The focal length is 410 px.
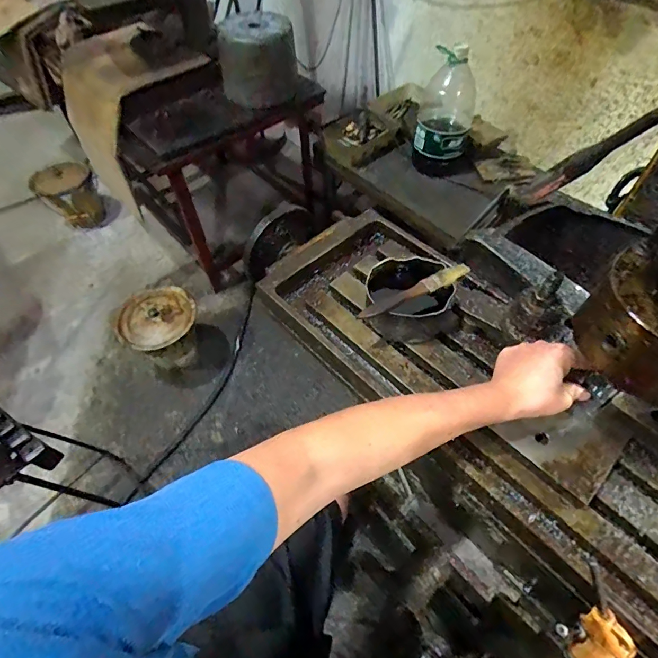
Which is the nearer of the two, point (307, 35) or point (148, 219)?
point (307, 35)

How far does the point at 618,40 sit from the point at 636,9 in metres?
0.076

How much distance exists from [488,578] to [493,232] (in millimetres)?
476

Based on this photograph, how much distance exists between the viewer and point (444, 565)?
538 mm

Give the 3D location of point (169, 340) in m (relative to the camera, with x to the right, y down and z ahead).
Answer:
(-0.497, 0.036, 1.280)

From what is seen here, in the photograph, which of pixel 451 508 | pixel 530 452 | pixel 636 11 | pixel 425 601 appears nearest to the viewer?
pixel 530 452

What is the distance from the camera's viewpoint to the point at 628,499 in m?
0.413

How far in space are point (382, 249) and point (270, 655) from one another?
1.835ft

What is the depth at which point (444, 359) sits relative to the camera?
0.514m

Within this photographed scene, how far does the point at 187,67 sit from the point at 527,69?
1158mm

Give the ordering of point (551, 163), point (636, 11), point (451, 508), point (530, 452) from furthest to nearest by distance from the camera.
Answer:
1. point (551, 163)
2. point (636, 11)
3. point (451, 508)
4. point (530, 452)

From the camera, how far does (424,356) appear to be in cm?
52.1

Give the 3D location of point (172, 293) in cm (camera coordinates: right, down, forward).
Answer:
(-54.3, -12.5, 142.7)

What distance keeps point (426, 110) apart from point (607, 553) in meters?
1.330

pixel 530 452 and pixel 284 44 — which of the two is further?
pixel 284 44

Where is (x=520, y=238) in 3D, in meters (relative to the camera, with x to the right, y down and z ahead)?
(0.362, -0.172, 0.774)

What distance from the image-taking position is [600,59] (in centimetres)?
129.2

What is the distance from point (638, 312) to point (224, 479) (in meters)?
0.326

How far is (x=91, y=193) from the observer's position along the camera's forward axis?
1.838m

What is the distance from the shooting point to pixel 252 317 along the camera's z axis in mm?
1653

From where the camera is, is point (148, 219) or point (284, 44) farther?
point (148, 219)

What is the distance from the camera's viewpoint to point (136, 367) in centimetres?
160.7

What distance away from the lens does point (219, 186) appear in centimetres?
228.6
